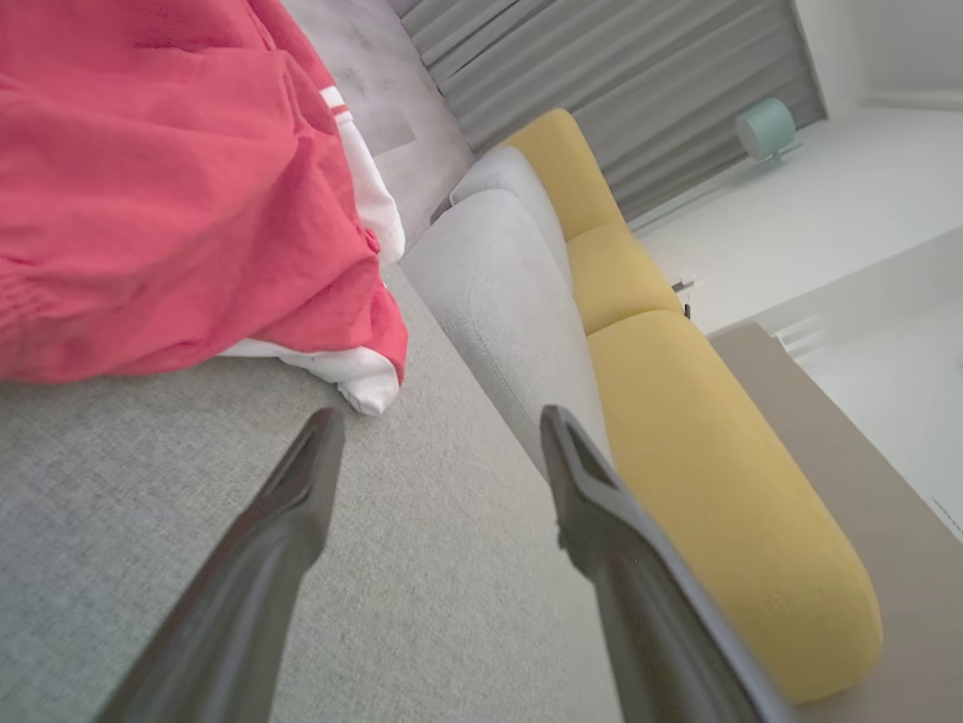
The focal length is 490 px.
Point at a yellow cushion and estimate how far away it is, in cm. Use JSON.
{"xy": [712, 475], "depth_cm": 94.7}
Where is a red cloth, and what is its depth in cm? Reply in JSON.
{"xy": [79, 217], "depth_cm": 9.4}
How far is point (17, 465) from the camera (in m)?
0.118
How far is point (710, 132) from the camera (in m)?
3.147
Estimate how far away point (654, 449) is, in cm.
108.9
